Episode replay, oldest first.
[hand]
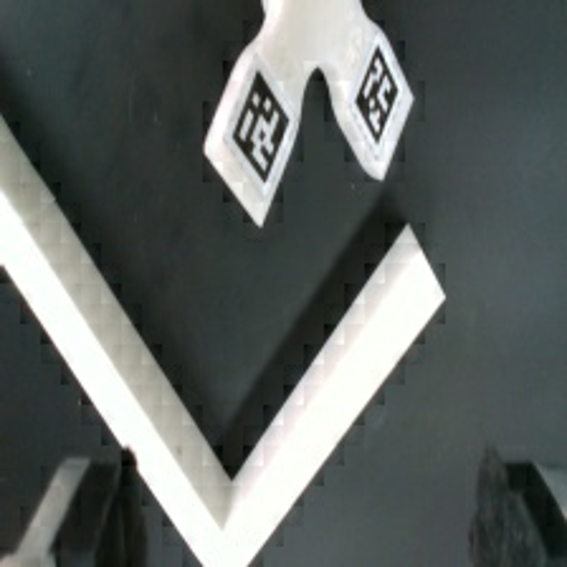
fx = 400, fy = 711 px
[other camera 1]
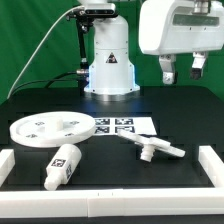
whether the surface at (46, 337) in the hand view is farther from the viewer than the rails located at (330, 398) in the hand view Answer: yep
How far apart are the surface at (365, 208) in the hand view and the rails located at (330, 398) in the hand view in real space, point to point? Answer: 6.6 cm
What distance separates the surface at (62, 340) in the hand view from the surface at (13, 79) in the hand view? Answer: 9.1 cm
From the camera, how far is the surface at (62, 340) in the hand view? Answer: 22.5 cm
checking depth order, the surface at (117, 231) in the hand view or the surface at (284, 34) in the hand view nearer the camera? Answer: the surface at (284, 34) in the hand view
